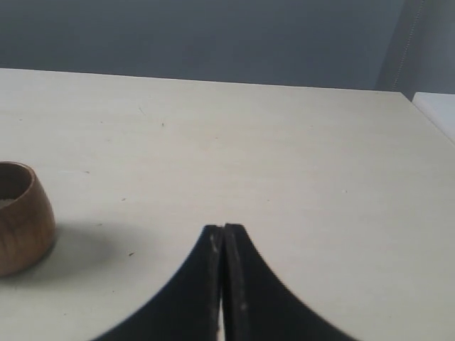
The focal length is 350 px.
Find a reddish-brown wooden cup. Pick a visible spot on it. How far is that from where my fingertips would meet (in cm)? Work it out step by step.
Where the fingertips would meet: at (224, 249), depth: about 12.0 cm
Reddish-brown wooden cup: at (22, 217), depth: about 27.1 cm
Ahead = object depth - fingertip depth = 27.1 - 12.0 = 15.1 cm
Right of the fingertips: about -15.6 cm
Down from the fingertips: about 1.5 cm
Distance = sqrt(ahead^2 + right^2 + down^2) = sqrt(15.1^2 + (-15.6)^2 + 1.5^2) = 21.8 cm
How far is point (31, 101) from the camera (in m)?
0.560
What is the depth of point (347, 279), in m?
0.318
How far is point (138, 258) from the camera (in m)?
0.321
